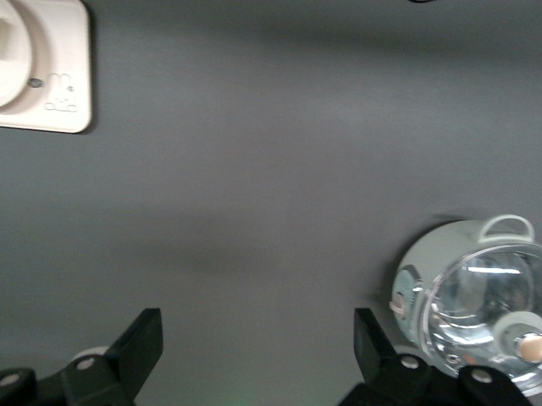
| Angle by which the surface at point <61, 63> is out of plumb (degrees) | 87 |
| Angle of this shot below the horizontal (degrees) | 78 |
